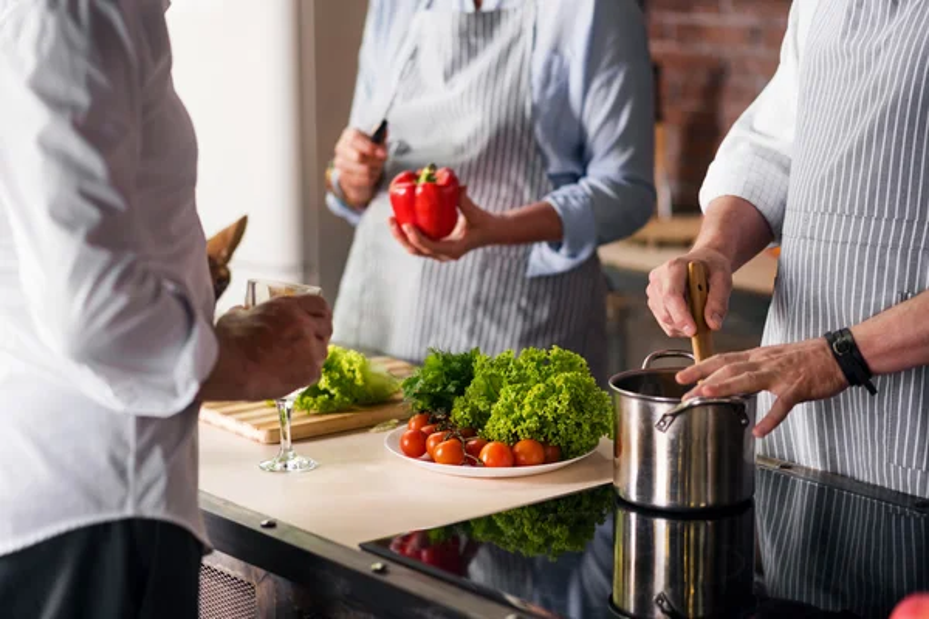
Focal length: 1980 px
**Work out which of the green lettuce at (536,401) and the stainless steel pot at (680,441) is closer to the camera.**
the stainless steel pot

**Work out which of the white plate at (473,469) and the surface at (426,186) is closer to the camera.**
the white plate at (473,469)

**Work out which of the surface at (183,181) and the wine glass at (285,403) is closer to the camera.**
the surface at (183,181)

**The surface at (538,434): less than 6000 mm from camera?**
yes

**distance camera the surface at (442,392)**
roughly 2598 mm

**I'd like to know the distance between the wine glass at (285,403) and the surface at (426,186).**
roughly 894 mm

